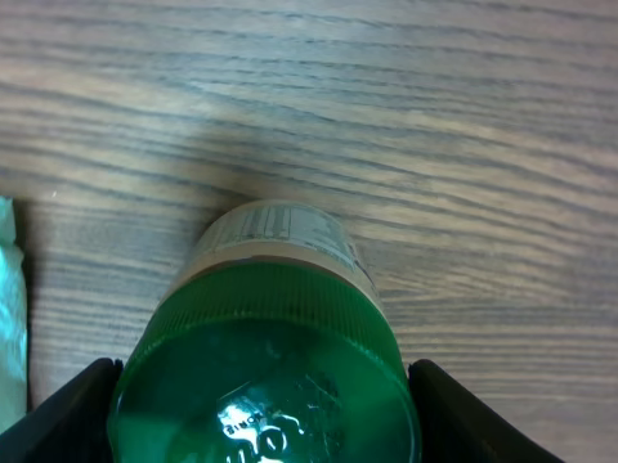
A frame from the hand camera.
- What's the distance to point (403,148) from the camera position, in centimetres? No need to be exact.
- 17 cm
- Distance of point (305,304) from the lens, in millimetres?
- 83 mm
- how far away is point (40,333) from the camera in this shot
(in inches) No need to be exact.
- 6 in
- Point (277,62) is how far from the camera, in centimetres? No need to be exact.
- 16 cm
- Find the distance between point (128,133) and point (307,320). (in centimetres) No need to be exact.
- 11 cm
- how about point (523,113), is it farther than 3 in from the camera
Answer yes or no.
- Yes
